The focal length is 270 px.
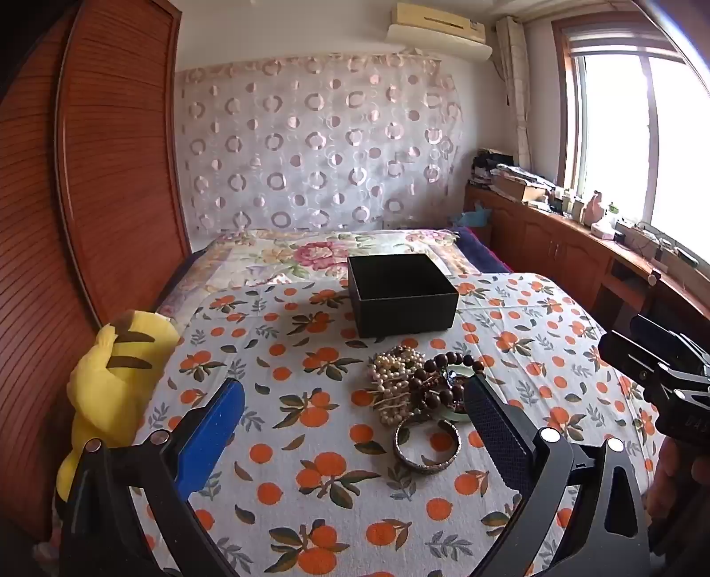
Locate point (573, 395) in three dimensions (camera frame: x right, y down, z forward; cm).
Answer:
(26.3, 11.3, 23.7)

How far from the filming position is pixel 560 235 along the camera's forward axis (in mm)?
1205

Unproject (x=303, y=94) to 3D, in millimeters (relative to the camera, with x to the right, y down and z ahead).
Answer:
(-384, -1559, 1589)

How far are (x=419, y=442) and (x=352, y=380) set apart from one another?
3.92 inches

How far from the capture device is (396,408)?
240mm

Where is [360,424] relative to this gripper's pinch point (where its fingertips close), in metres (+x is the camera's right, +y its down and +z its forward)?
(0.005, 0.079, 0.107)

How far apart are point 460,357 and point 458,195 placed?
2.261 meters

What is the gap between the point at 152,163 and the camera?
798 mm

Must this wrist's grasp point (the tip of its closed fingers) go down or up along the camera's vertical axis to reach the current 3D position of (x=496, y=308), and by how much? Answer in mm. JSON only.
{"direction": "up", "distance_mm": 25}

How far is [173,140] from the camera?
0.907 meters

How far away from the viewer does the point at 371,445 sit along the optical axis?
217mm

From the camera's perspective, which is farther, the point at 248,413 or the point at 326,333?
the point at 326,333

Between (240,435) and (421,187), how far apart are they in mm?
2251

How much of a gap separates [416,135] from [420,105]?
26.9 centimetres

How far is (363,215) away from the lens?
2.181 m

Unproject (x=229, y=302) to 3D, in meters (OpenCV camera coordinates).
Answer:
(-0.204, 0.001, 0.412)

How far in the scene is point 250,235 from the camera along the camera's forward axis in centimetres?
137.8

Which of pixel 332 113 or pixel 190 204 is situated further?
pixel 190 204

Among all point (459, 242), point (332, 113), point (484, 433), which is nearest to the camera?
point (484, 433)

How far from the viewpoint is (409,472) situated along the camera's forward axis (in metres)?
0.193

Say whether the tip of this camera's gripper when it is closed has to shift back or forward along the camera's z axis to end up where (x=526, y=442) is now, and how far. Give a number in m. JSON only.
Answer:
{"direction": "back", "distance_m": 0.071}

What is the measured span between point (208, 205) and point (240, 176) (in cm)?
35.8

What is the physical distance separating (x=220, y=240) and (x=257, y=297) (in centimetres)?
111.0

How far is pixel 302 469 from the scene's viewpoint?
0.196 m

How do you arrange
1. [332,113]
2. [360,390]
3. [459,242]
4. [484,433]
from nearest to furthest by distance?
[484,433]
[360,390]
[459,242]
[332,113]

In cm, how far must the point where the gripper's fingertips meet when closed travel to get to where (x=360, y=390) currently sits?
15.2

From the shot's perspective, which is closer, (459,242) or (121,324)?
(121,324)
